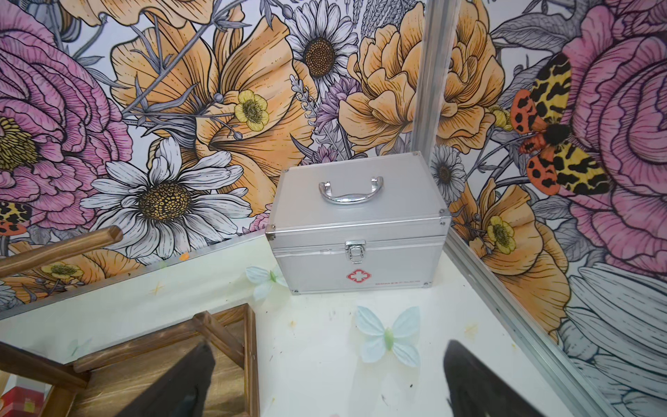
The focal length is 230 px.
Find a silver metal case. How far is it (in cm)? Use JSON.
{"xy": [360, 219], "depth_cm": 31.6}
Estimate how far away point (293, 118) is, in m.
0.444
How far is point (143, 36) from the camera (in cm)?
32.0
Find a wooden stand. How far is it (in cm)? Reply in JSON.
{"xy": [96, 384], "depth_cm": 37.2}
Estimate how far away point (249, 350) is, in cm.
34.7
